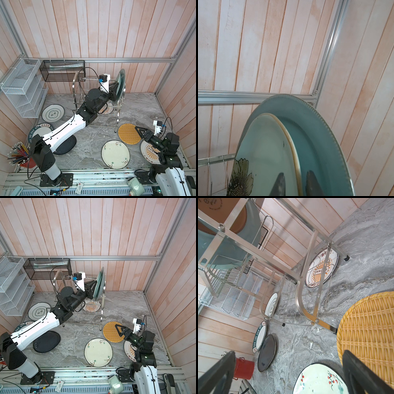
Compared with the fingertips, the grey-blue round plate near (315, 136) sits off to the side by nineteen millimetres right.
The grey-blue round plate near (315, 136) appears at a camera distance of one hundred eighteen millimetres.
